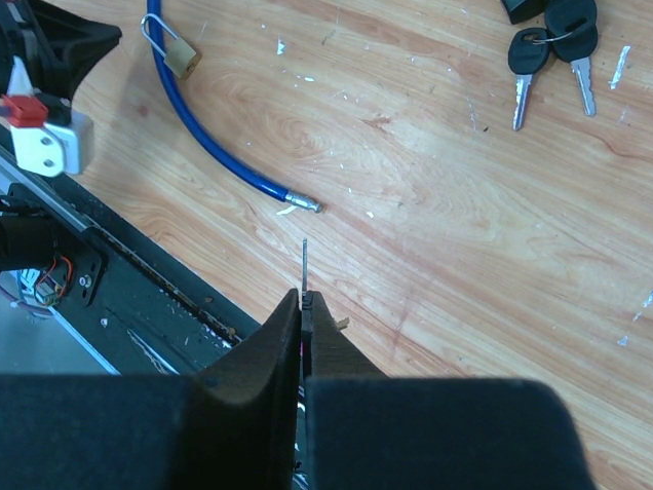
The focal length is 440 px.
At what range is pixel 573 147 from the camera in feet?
0.93

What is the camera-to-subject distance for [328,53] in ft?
1.18

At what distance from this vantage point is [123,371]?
486 mm

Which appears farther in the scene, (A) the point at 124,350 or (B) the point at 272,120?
(A) the point at 124,350

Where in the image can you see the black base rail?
[149, 297]

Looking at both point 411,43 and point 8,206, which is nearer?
point 411,43

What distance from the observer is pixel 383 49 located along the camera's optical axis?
0.34 meters

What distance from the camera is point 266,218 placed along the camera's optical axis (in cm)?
39.5

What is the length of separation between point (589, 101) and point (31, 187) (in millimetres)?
610

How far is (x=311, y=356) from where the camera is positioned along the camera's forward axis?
90mm

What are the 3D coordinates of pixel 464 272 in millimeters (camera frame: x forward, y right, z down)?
(320, 100, 20)

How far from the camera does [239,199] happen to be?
1.335ft

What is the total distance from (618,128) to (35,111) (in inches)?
14.81

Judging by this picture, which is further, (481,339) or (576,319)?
(481,339)

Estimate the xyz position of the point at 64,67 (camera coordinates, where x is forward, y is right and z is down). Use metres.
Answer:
(0.326, -0.196, -0.133)

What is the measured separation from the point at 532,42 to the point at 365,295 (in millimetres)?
210

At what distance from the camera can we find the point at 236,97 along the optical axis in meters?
0.40

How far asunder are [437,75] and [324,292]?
0.622ft

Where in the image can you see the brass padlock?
(181, 54)
